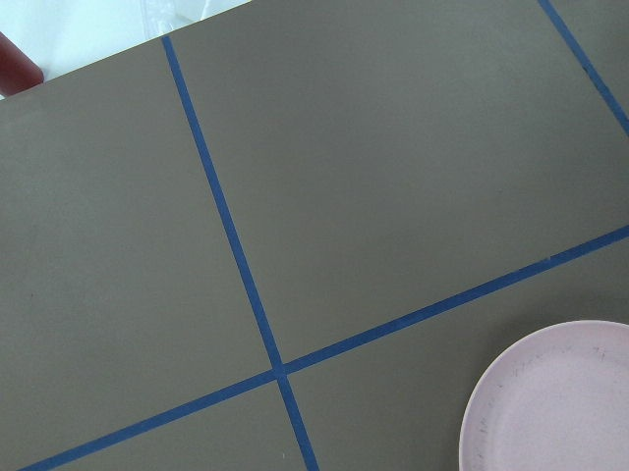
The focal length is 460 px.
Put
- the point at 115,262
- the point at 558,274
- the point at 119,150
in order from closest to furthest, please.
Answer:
the point at 558,274 < the point at 115,262 < the point at 119,150

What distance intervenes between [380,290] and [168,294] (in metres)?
0.207

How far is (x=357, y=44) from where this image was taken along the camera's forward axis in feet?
1.651

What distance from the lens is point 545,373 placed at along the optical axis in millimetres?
396

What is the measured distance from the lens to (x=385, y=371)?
1.353ft

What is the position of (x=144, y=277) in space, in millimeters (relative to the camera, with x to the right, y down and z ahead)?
(-170, 39, 457)

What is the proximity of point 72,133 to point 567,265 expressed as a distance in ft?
1.740

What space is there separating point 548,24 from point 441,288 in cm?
31.3

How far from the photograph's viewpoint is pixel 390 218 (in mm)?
448

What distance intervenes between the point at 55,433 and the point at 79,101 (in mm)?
352

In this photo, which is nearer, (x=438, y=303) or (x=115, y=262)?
(x=438, y=303)

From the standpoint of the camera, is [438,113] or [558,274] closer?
[558,274]

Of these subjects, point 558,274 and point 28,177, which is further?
point 28,177

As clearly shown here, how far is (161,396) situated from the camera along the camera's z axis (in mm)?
425

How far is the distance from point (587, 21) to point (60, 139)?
587 millimetres

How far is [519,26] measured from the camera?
0.490 metres

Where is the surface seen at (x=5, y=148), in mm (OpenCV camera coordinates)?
(-349, -101, 513)

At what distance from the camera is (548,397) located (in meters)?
0.393

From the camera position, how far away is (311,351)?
0.423 metres

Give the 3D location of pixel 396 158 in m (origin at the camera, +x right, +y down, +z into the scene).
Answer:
(0.083, -0.081, 0.464)

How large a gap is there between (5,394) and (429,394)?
402mm

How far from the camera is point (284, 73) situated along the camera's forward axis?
0.502 meters

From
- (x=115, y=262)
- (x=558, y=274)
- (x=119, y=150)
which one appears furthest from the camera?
(x=119, y=150)
